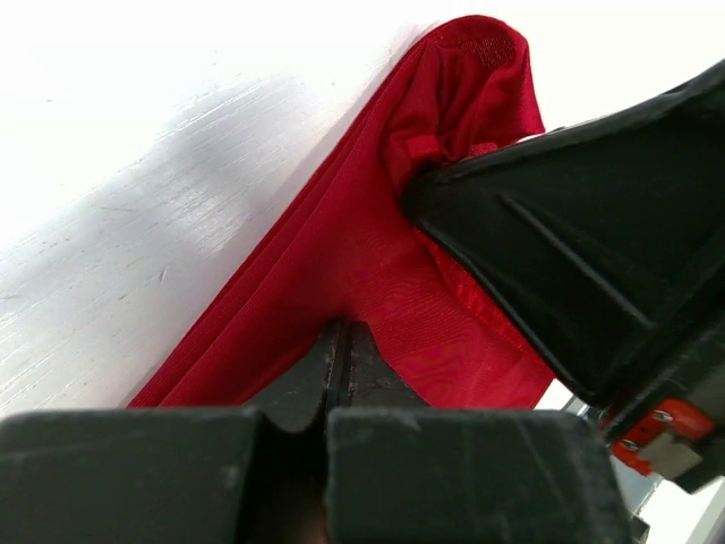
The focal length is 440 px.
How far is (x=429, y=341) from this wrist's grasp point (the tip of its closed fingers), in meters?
0.036

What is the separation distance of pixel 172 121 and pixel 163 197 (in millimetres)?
17

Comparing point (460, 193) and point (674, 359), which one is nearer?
point (674, 359)

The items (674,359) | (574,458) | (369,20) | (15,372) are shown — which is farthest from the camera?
(369,20)

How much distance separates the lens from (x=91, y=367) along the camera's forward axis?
106 mm

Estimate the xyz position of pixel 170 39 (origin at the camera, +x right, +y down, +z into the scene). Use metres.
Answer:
(-0.041, -0.050, 0.092)

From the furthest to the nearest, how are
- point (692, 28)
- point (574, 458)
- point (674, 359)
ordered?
point (692, 28) > point (674, 359) > point (574, 458)

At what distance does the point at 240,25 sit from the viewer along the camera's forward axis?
9.9cm

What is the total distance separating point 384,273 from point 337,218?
1.09 inches

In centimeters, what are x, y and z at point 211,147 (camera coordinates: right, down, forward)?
(-3.7, -3.1, 10.5)

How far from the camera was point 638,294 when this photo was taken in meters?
0.088

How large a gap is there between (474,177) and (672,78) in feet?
0.699

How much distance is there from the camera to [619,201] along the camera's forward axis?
0.090 meters

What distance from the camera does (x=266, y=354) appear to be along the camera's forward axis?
0.130 metres

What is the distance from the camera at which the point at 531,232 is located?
10.6 centimetres

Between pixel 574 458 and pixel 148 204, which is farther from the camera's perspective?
pixel 148 204

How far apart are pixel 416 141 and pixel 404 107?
0.034ft

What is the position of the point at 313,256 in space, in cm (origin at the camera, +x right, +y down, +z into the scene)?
(-1.5, -0.6, 12.8)

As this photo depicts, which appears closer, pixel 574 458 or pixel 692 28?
pixel 574 458

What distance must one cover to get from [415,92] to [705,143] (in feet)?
0.241

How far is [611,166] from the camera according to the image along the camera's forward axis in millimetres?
89

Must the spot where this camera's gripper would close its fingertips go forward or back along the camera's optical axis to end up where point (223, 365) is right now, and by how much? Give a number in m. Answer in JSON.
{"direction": "back", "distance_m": 0.027}

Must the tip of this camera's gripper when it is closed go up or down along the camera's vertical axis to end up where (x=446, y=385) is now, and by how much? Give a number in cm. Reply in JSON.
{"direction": "down", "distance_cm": 2.8}

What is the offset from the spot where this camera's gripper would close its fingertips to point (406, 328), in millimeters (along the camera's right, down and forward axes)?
(20, 2, 10)

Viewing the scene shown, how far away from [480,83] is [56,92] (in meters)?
0.111

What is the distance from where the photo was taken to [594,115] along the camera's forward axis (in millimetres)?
208

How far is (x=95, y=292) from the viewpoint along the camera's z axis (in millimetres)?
101
